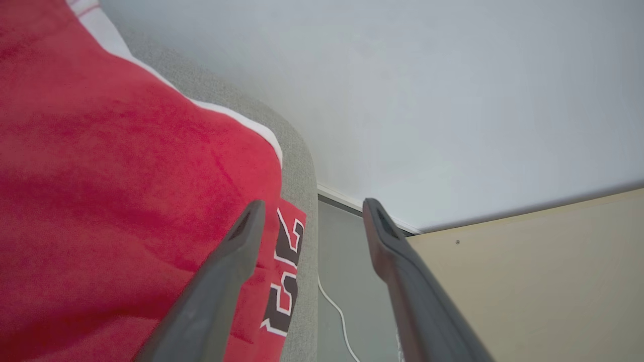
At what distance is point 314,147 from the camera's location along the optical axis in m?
0.484

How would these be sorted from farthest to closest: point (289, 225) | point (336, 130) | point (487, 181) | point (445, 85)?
point (487, 181)
point (336, 130)
point (445, 85)
point (289, 225)

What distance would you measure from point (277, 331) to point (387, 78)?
1.121ft

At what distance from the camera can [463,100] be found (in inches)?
14.46

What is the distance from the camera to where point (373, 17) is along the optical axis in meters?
0.280

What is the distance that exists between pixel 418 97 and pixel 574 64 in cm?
19.6

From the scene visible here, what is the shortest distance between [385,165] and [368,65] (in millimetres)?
223

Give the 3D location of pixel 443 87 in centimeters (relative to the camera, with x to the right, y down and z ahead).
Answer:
(17.4, -16.3, 35.3)

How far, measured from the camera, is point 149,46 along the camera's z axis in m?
0.207

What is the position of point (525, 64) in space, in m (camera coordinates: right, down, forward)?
(0.266, -0.178, 0.310)

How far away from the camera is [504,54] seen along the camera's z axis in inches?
11.93

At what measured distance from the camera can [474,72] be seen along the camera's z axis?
32.8 centimetres

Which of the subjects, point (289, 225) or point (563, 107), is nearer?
point (289, 225)

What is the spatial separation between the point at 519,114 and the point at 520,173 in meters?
0.176

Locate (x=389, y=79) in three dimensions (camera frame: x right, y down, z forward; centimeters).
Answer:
(9.5, -17.3, 34.8)

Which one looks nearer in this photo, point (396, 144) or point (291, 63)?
point (291, 63)

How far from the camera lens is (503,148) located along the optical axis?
44.3 centimetres

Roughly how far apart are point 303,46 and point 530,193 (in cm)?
60.0

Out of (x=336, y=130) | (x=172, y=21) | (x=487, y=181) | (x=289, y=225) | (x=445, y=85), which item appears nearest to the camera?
(x=289, y=225)

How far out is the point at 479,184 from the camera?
54.6 centimetres

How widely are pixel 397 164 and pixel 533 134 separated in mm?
230

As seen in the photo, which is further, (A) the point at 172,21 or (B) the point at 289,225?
(A) the point at 172,21

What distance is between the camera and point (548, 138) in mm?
407
